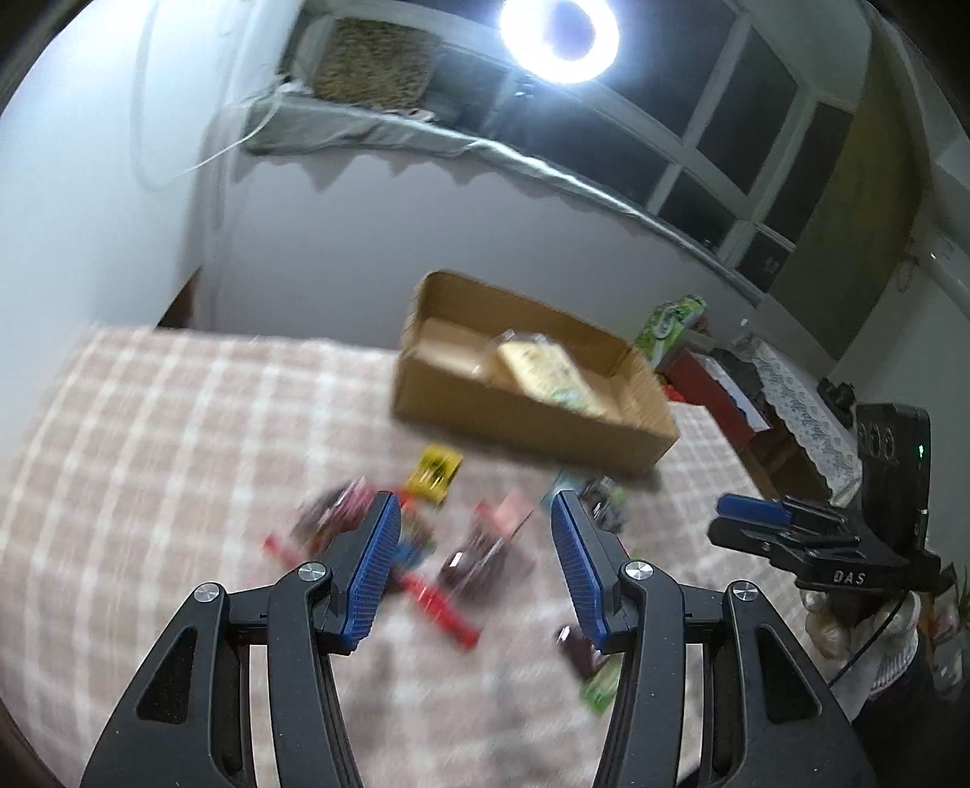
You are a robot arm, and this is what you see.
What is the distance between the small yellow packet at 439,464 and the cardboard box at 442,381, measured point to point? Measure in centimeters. 6.0 cm
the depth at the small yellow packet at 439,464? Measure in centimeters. 26.7 cm
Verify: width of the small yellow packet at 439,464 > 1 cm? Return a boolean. true
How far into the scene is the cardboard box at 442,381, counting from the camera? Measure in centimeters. 26.0 cm
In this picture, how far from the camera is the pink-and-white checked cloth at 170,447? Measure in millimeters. 189 mm
